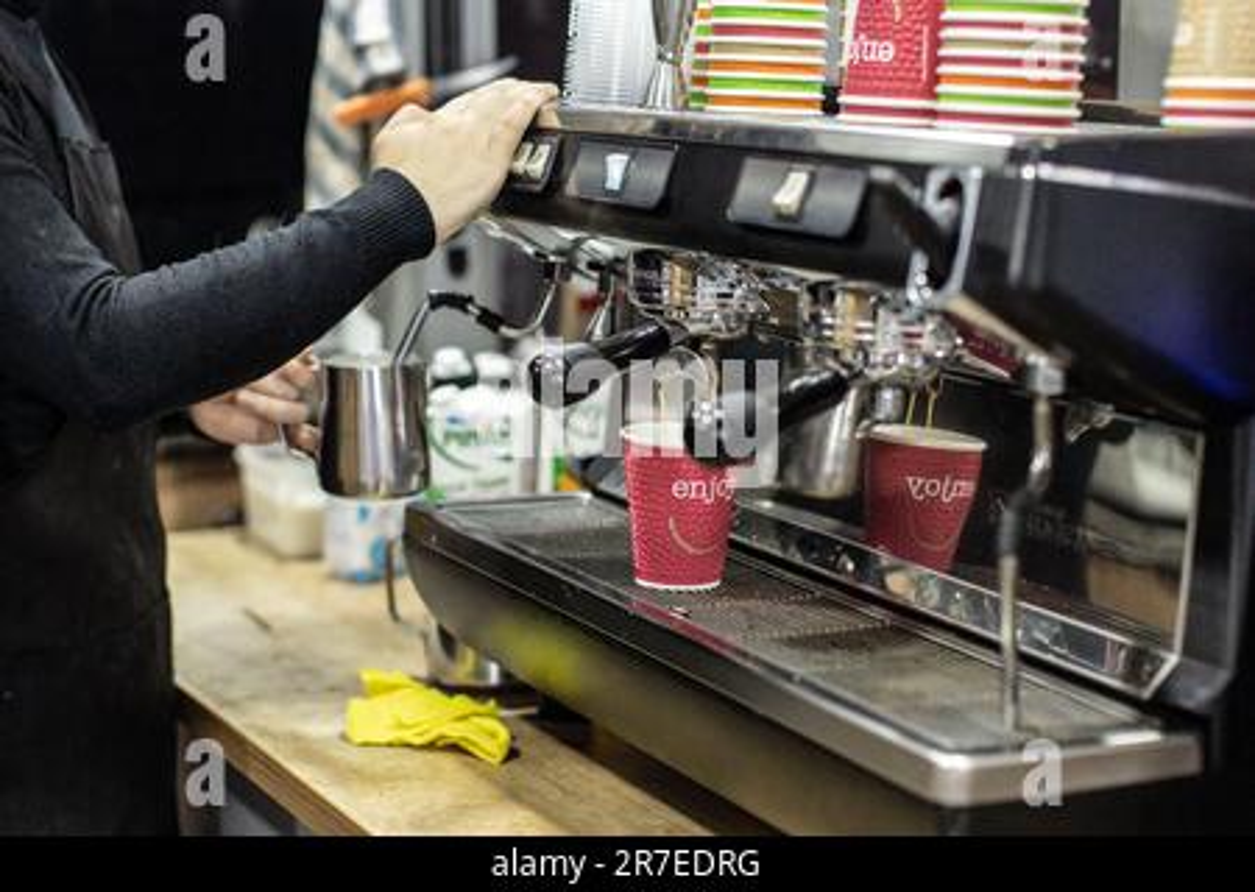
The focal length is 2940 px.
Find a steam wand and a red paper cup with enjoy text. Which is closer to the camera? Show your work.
Steam wand: pixel (1013, 528), depth ≈ 181.4 cm
Red paper cup with enjoy text: pixel (676, 511), depth ≈ 210.0 cm
Comparison: 181.4 < 210.0
Closer to the camera: steam wand
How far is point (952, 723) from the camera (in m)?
1.85
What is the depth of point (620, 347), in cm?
210.5
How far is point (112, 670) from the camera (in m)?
2.45
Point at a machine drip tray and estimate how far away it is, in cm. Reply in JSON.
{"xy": [793, 653], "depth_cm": 197.3}
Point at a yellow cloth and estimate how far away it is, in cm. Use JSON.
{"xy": [425, 717], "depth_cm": 231.6}
